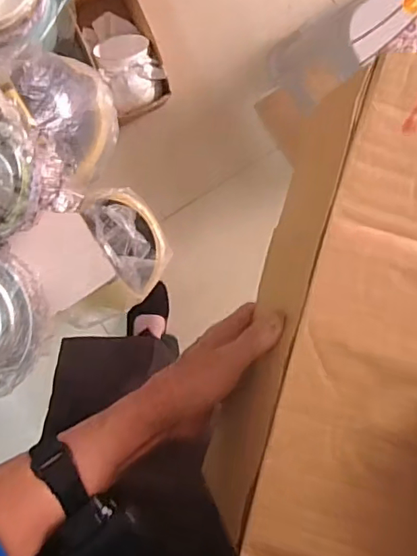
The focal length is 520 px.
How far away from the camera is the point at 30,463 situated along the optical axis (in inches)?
14.58

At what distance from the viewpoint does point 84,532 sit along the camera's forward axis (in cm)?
35.8

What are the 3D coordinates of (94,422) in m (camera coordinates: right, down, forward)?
(-0.090, 0.106, 0.396)

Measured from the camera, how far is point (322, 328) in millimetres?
347

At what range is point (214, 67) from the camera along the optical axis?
3.736 ft

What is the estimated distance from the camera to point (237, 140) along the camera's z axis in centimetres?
118.5

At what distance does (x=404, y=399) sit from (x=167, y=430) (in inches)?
6.19

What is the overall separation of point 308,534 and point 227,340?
0.130 meters

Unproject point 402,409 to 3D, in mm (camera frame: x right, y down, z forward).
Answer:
(108, 74, 360)

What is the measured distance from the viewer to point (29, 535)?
0.354m

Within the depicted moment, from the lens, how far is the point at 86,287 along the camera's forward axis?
0.675m

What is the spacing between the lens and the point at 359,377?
35.4 centimetres

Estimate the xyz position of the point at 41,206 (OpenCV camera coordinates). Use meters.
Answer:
(-0.194, -0.083, 0.563)

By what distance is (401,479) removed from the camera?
364 millimetres
